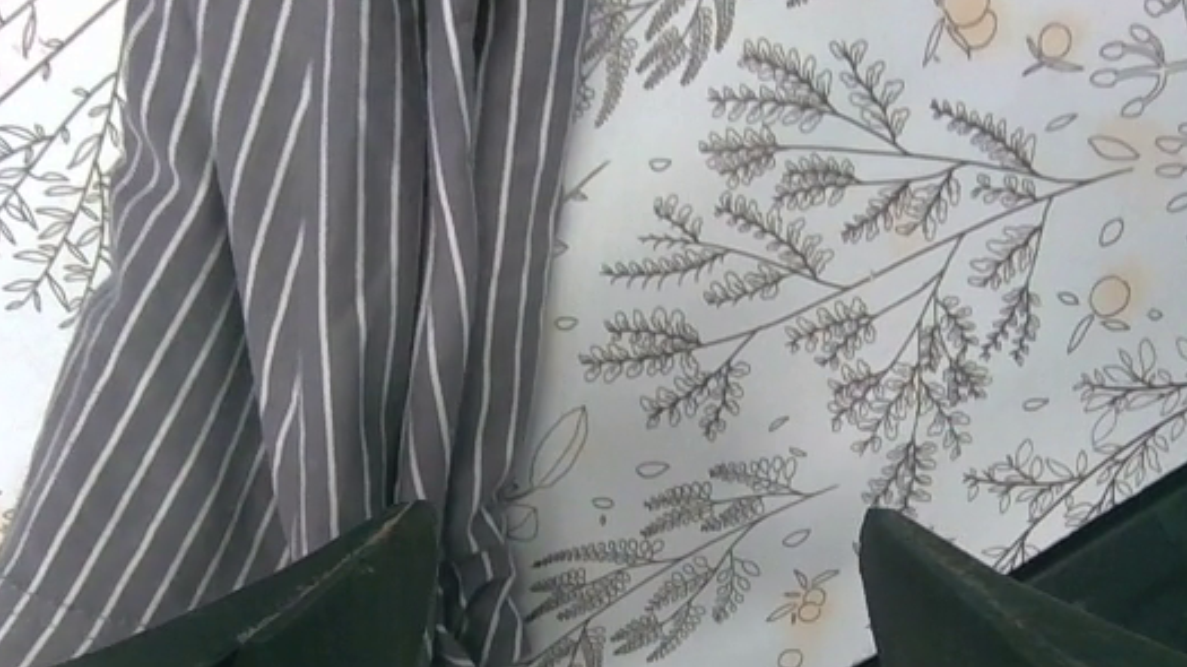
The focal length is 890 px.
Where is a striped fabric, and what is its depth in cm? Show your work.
Pixel: (301, 356)
Opposite edges: (113, 255), (536, 351)
Size in pixels = √((536 - 113)² + (351 - 255)²) = 434 px
Real size ≈ 7.7 cm
Distance from the camera = focal length × real size / size in pixels = 890 × 7.7 / 434 = 15.8 cm
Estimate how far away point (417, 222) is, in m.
0.16
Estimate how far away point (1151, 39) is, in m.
0.18
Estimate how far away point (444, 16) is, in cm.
14.5
